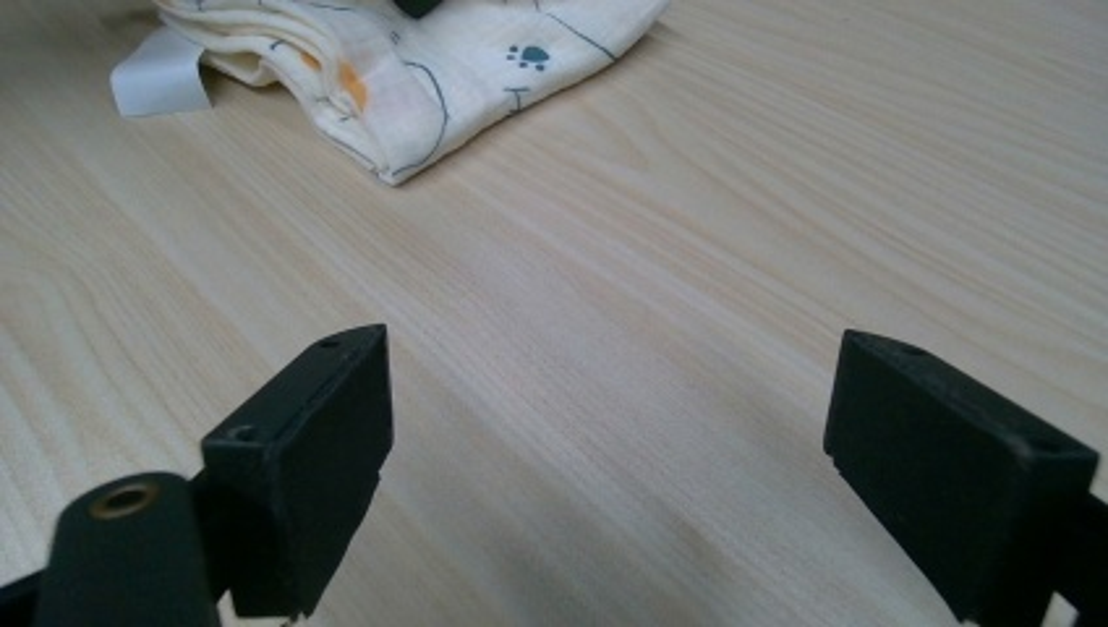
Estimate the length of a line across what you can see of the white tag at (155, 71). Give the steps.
True span: about 2.8 cm
Opposite edges: (109, 78), (197, 66)
Span in pixels = sqrt((197 - 109)^2 + (78 - 66)^2) = 89 px
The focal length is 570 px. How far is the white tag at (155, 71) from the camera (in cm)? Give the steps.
Depth = focal length * true span / span in pixels = 570 * 2.8 / 89 = 17.9 cm
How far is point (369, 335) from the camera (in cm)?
9.0
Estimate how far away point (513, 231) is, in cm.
17.5
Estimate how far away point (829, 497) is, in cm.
13.4
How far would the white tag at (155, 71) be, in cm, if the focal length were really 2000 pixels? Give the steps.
Depth = focal length * true span / span in pixels = 2000 * 2.8 / 89 = 62.9 cm
